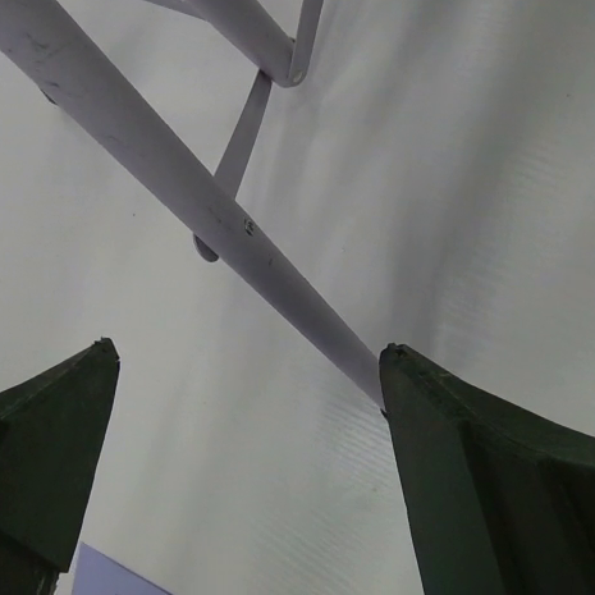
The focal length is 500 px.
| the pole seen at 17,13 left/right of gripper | left |
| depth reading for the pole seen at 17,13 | 8 centimeters |
